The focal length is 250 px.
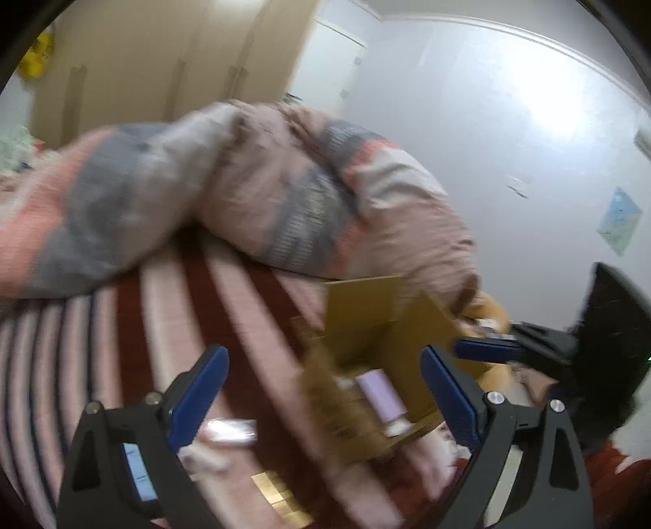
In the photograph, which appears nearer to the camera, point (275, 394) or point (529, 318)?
point (275, 394)

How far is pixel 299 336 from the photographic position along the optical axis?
0.434 metres

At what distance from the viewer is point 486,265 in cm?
166.4

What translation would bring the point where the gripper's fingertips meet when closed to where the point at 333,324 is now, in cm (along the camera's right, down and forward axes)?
(1.1, 2.6, 17.7)

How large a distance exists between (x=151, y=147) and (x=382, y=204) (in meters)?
0.445

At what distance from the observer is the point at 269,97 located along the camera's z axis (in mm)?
1606

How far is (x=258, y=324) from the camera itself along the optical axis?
0.427m

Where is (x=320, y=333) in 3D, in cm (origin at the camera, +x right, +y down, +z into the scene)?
(-0.5, 7.2, 30.3)

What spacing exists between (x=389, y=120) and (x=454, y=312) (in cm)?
228.4

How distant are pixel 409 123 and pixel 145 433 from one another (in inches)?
100.14

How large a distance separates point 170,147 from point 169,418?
17.83 inches

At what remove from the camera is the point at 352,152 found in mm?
482

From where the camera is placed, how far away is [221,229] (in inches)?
20.07

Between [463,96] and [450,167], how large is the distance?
2.266 feet

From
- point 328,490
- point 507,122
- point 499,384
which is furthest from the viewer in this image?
point 507,122

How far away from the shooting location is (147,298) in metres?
0.388

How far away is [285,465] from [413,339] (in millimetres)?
252

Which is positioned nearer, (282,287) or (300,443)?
(300,443)

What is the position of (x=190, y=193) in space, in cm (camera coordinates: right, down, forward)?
(-25.9, -15.8, 41.4)

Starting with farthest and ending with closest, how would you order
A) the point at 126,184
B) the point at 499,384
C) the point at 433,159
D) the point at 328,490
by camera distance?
1. the point at 433,159
2. the point at 499,384
3. the point at 126,184
4. the point at 328,490

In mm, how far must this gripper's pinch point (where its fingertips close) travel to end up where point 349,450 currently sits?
224

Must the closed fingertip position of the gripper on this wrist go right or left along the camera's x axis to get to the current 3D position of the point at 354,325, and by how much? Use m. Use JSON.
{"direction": "right", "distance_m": 0.041}

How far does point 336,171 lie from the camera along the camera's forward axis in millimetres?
532

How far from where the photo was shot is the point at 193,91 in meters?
1.245

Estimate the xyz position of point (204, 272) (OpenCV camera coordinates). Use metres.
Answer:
(-0.257, -0.008, 0.492)

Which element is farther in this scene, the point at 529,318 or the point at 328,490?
the point at 529,318

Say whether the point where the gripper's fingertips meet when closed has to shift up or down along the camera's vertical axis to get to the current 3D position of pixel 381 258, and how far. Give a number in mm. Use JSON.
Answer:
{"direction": "up", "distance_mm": 65}
